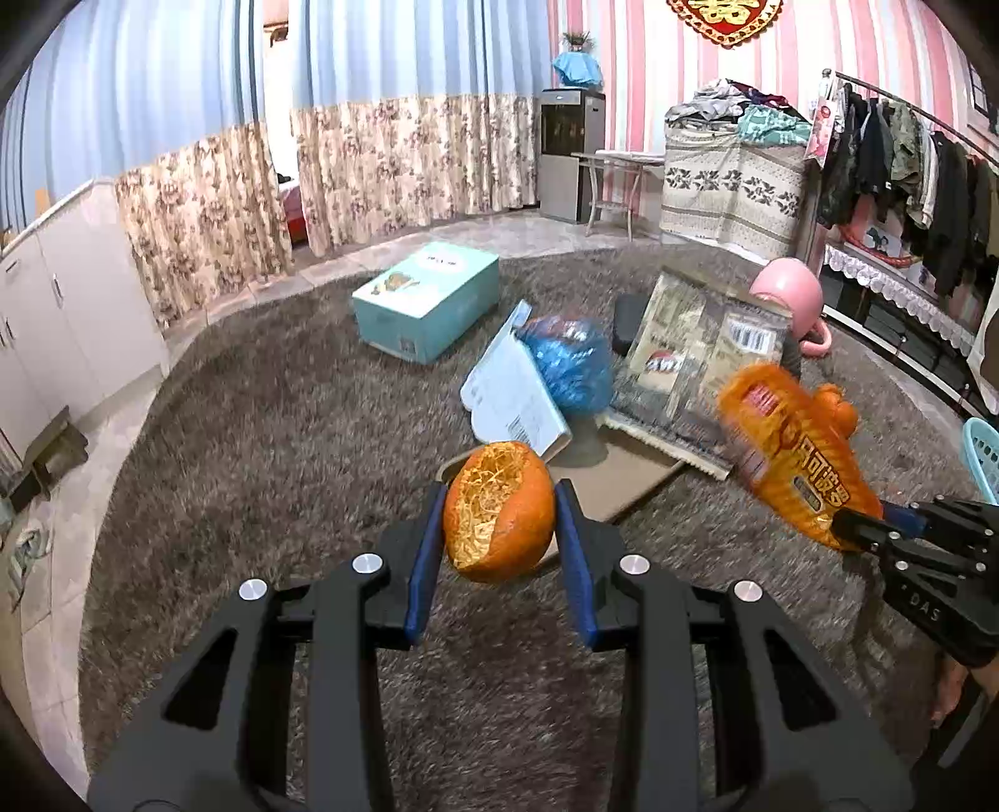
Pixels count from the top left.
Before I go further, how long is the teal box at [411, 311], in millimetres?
Approx. 127 millimetres.

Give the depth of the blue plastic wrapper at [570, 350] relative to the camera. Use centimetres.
Approx. 21.4 centimetres.

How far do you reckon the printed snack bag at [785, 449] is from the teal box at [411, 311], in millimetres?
Approx. 249 millimetres.

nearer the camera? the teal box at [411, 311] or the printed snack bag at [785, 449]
The printed snack bag.

